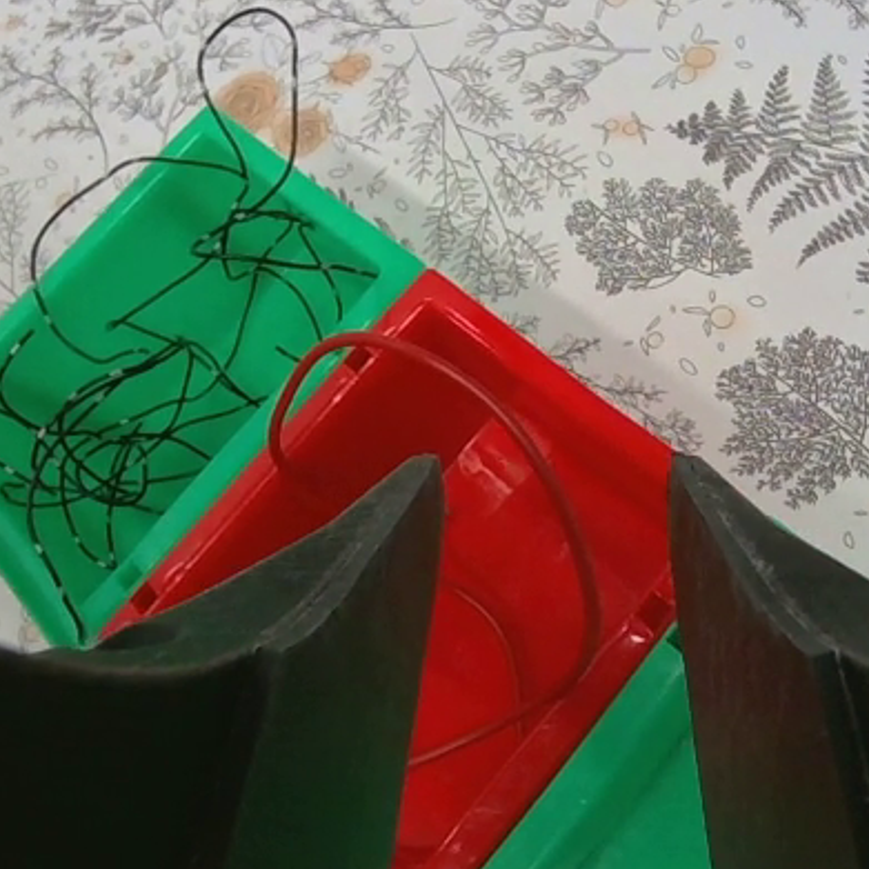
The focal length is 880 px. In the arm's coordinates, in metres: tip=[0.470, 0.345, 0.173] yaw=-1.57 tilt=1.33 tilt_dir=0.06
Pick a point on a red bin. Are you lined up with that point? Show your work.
Red bin: pixel (385, 410)
Going straight down, the gripper lands at: (672, 623)
Error right in the image ≈ -0.076 m
Error up in the image ≈ 0.055 m
Image right, in the arm's axes = (cos(yaw), sin(yaw)) = (cos(-1.57), sin(-1.57)) = (0.001, -1.000)
Image up, in the arm's axes = (-sin(yaw), cos(yaw)) = (1.000, 0.001)
Move = error right × image right + error up × image up = -0.076 × (0.001, -1.000) + 0.055 × (1.000, 0.001) = (0.055, 0.076) m
New position = tip + move = (0.470, 0.345) + (0.055, 0.076) = (0.525, 0.421) m
Length of the move = √(0.055² + 0.076²) = 0.094 m
Lined up (within 0.02 m)? 0.094 ≥ 0.02, so no
